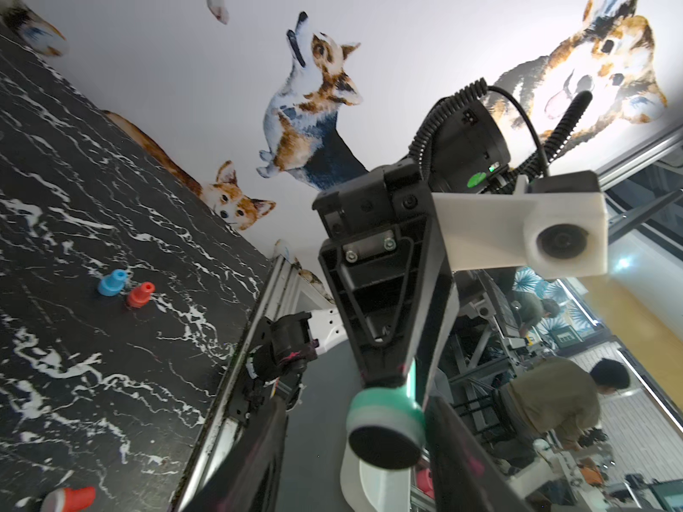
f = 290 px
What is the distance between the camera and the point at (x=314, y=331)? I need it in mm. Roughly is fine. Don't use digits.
Four hundred ninety-one millimetres
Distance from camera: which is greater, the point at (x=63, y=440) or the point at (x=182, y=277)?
The point at (x=182, y=277)
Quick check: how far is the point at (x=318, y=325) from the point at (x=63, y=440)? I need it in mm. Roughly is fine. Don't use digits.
Three hundred sixteen millimetres
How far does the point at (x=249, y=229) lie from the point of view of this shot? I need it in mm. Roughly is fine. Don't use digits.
Seven hundred sixty-four millimetres
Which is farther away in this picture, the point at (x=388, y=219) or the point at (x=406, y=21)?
The point at (x=406, y=21)
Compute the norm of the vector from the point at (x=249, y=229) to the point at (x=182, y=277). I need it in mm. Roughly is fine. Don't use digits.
Two hundred fifty-four millimetres
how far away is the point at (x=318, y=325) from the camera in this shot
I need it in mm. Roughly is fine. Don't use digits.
Four hundred ninety-five millimetres
